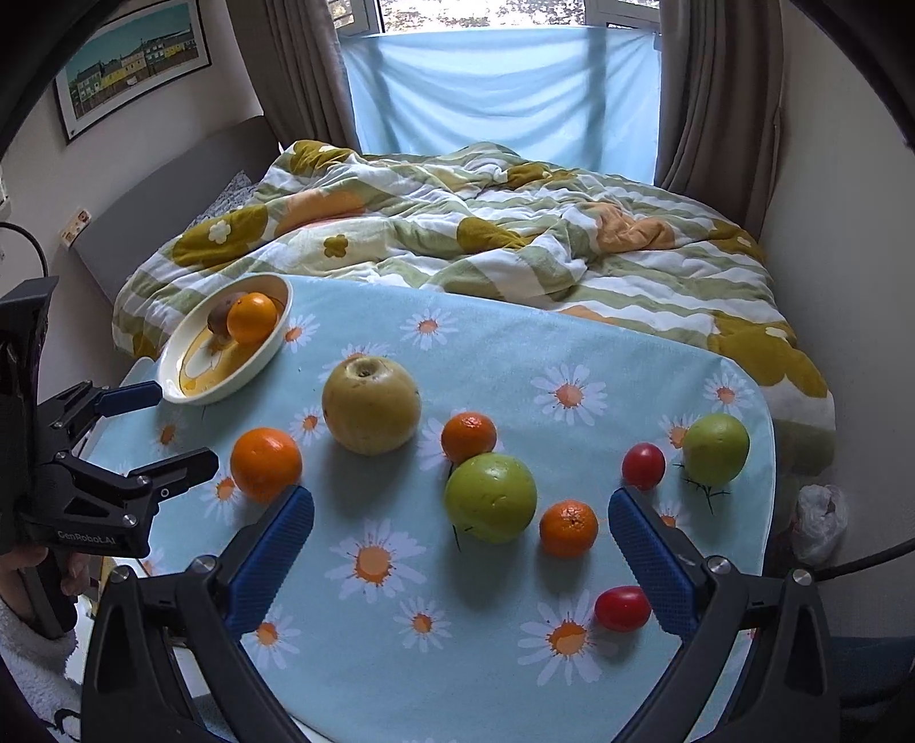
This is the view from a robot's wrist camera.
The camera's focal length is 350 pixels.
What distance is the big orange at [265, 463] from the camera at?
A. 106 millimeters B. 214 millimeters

B.

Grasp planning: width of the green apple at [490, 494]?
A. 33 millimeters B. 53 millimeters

B.

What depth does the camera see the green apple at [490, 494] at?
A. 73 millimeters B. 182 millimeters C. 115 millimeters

B.

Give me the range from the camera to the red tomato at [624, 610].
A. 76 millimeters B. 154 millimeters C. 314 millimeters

B.

